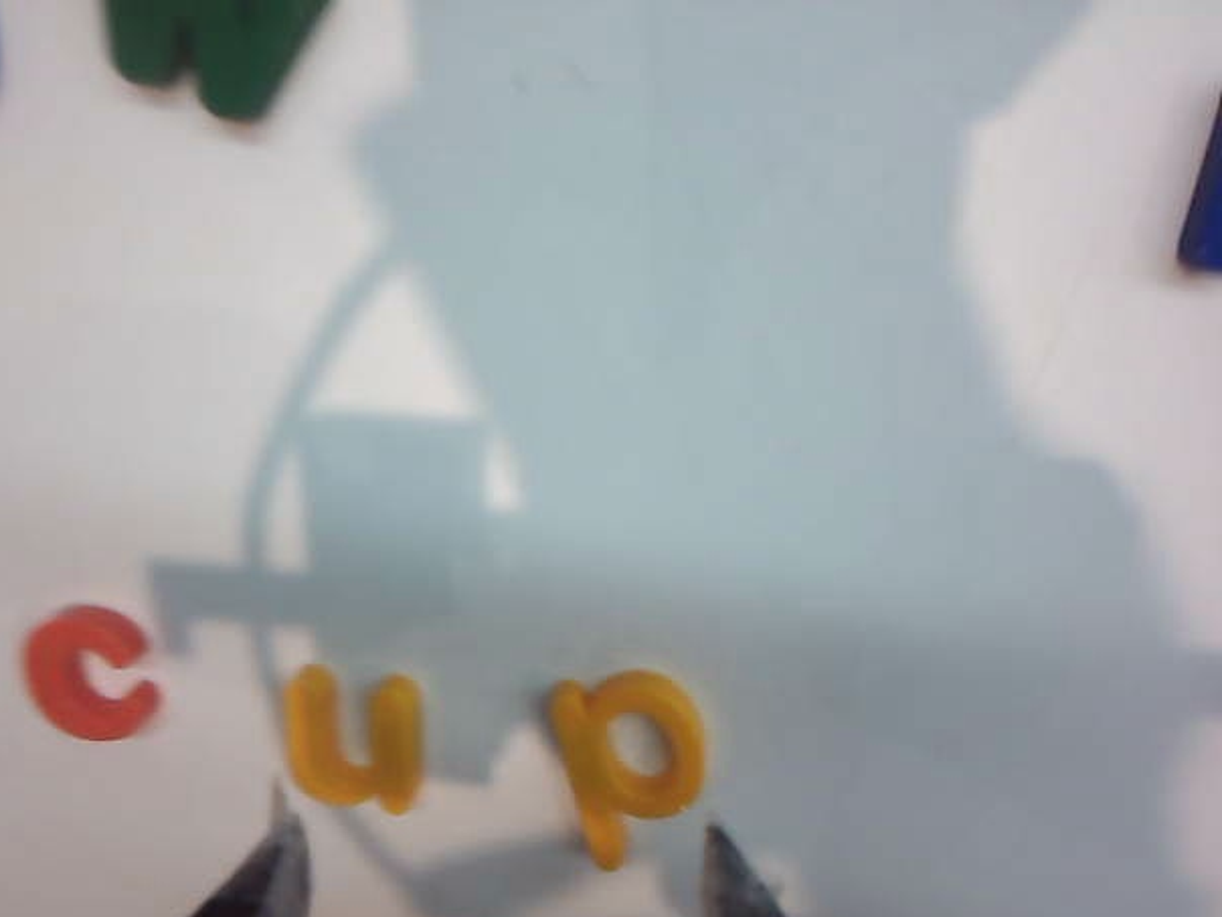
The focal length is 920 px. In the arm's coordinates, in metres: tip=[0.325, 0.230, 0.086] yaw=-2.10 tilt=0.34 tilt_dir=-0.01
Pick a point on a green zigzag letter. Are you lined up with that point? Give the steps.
Green zigzag letter: at (239, 41)
Where the gripper would land: (590, 638)
Gap right in the image ≈ -0.046 m
Gap up in the image ≈ 0.085 m
Image right, in the arm's axes = (cos(yaw), sin(yaw)) = (cos(-2.10), sin(-2.10)) = (-0.505, -0.863)
Image up, in the arm's axes = (-sin(yaw), cos(yaw)) = (0.863, -0.505)
Move = gap right · image right + gap up · image up = -0.046 · (-0.505, -0.863) + 0.085 · (0.863, -0.505) = (0.097, -0.003) m
Goal = tip + move = (0.325, 0.230) + (0.097, -0.003) = (0.422, 0.227) m
Distance to move = √(0.097² + (-0.003)²) = 0.097 m
Lined up (within 0.02 m)? 0.097 ≥ 0.02, so no
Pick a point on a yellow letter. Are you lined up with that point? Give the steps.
Yellow letter: at (607, 788)
Where the gripper would land: (590, 638)
Gap right in the image ≈ 0.003 m
Gap up in the image ≈ -0.025 m
Image right, in the arm's axes = (cos(yaw), sin(yaw)) = (cos(-2.10), sin(-2.10)) = (-0.505, -0.863)
Image up, in the arm's axes = (-sin(yaw), cos(yaw)) = (0.863, -0.505)
Move = gap right · image right + gap up · image up = 0.003 · (-0.505, -0.863) + (-0.025) · (0.863, -0.505) = (-0.023, 0.010) m
Goal = tip + move = (0.325, 0.230) + (-0.023, 0.010) = (0.302, 0.240) m
Distance to move = √((-0.023)² + 0.010²) = 0.025 m
Lined up (within 0.02 m)? 0.025 ≥ 0.02, so no
